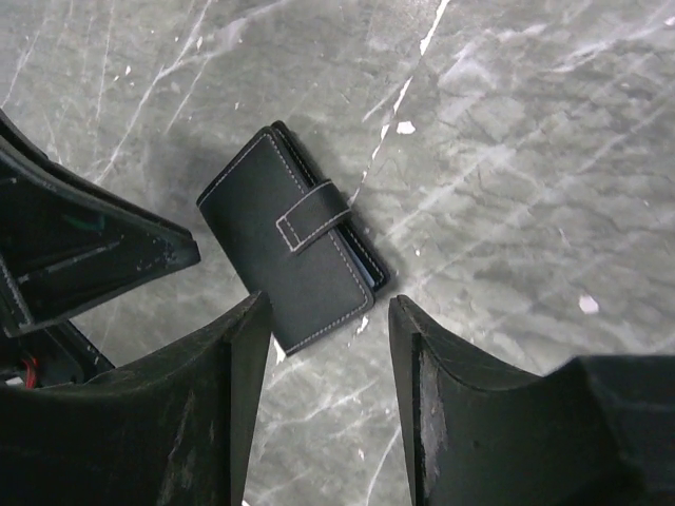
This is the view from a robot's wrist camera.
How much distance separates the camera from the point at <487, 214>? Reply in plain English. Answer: Approximately 18.6 centimeters.
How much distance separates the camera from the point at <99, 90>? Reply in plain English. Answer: Approximately 29.7 centimeters.
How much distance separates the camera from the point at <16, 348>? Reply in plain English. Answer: Approximately 34.3 centimeters.
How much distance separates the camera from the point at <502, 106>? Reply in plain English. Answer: Approximately 17.8 centimeters.
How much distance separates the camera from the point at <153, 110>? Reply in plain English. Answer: Approximately 27.4 centimeters.
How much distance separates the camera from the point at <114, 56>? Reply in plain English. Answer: Approximately 28.6 centimeters.
